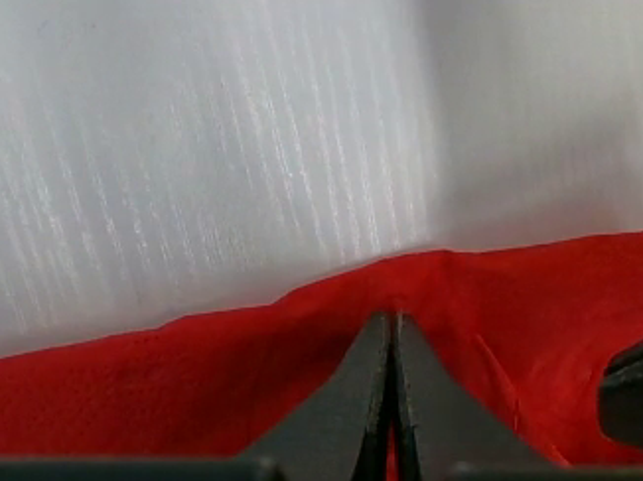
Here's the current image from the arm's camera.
Operator: Distance of the point at [419, 316] from camera < 9.4cm?
Robot: Nope
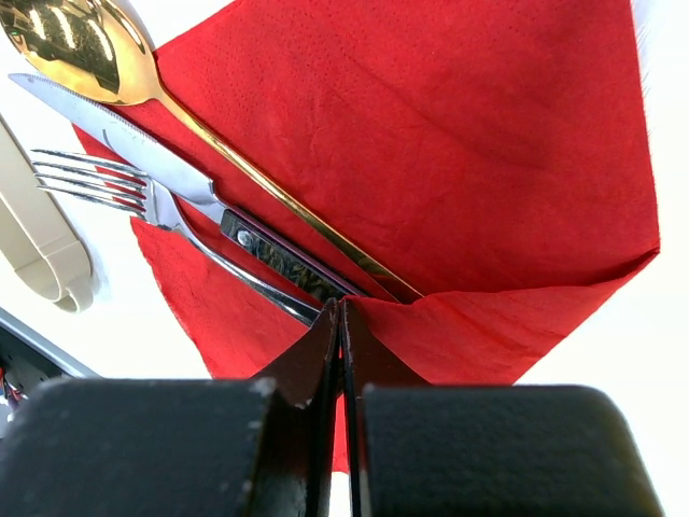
Operator: Distance of the point at [371, 259] from camera < 10cm?
Robot: Nope
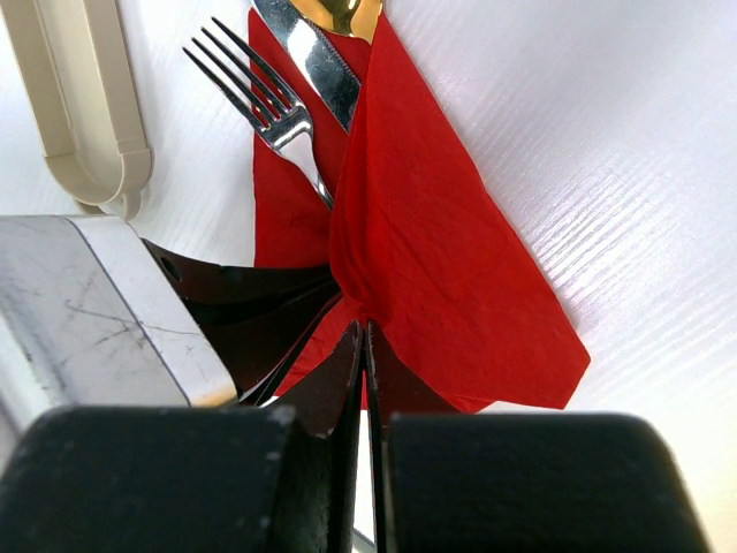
Operator: Distance of the point at [522, 20] from camera < 30cm?
Robot: Yep
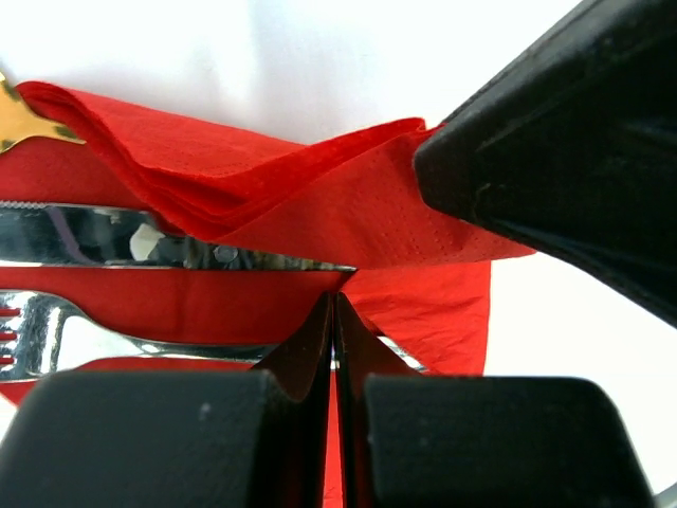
Operator: Distance of the point at [121, 159] from camera < 8.4cm?
Robot: Nope
